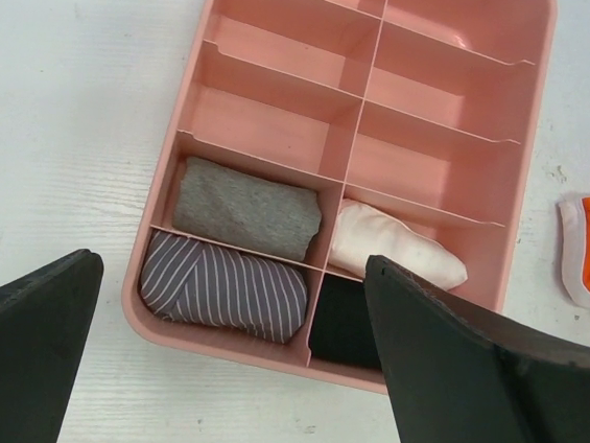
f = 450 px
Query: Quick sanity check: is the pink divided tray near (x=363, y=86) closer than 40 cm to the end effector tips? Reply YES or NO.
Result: YES
